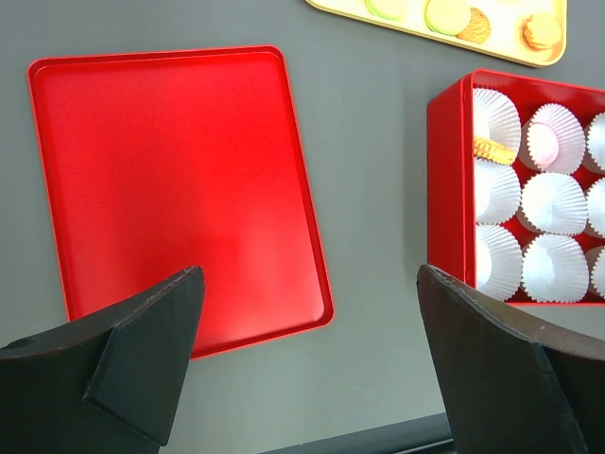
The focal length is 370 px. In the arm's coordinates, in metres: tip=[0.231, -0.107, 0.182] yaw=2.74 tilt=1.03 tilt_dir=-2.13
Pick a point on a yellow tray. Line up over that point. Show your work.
Yellow tray: at (507, 14)
Spot straight below the gripper: (260, 278)
Gap right in the picture ~ 0.260 m
Gap up in the picture ~ 0.284 m
Picture right, in the arm's axes = (cos(yaw), sin(yaw)) = (cos(2.74), sin(2.74)) = (-0.920, 0.391)
Picture up, in the arm's axes = (-sin(yaw), cos(yaw)) = (-0.391, -0.920)
Move = gap right * picture right + gap up * picture up = 0.260 * (-0.920, 0.391) + 0.284 * (-0.391, -0.920) = (-0.350, -0.160) m
Target = tip + move = (0.231, -0.107) + (-0.350, -0.160) = (-0.119, -0.267) m
Length of the move = sqrt((-0.350)**2 + (-0.160)**2) = 0.385 m
Lined up before moving (within 0.02 m)? 0.385 >= 0.02, so no
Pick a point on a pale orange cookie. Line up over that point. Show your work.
Pale orange cookie: at (477, 30)
Spot straight below the gripper: (260, 278)
Gap right in the picture ~ 0.217 m
Gap up in the picture ~ 0.254 m
Picture right, in the arm's axes = (cos(yaw), sin(yaw)) = (cos(2.74), sin(2.74)) = (-0.920, 0.391)
Picture up, in the arm's axes = (-sin(yaw), cos(yaw)) = (-0.391, -0.920)
Move = gap right * picture right + gap up * picture up = 0.217 * (-0.920, 0.391) + 0.254 * (-0.391, -0.920) = (-0.299, -0.149) m
Target = tip + move = (0.231, -0.107) + (-0.299, -0.149) = (-0.068, -0.256) m
Length of the move = sqrt((-0.299)**2 + (-0.149)**2) = 0.334 m
Lined up before moving (within 0.02 m)? 0.334 >= 0.02, so no
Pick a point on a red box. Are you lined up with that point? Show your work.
Red box: at (450, 167)
Spot straight below the gripper: (260, 278)
Gap right in the picture ~ 0.160 m
Gap up in the picture ~ 0.096 m
Picture right, in the arm's axes = (cos(yaw), sin(yaw)) = (cos(2.74), sin(2.74)) = (-0.920, 0.391)
Picture up, in the arm's axes = (-sin(yaw), cos(yaw)) = (-0.391, -0.920)
Move = gap right * picture right + gap up * picture up = 0.160 * (-0.920, 0.391) + 0.096 * (-0.391, -0.920) = (-0.185, -0.026) m
Target = tip + move = (0.231, -0.107) + (-0.185, -0.026) = (0.046, -0.133) m
Length of the move = sqrt((-0.185)**2 + (-0.026)**2) = 0.187 m
Lined up (within 0.02 m)? 0.187 >= 0.02, so no
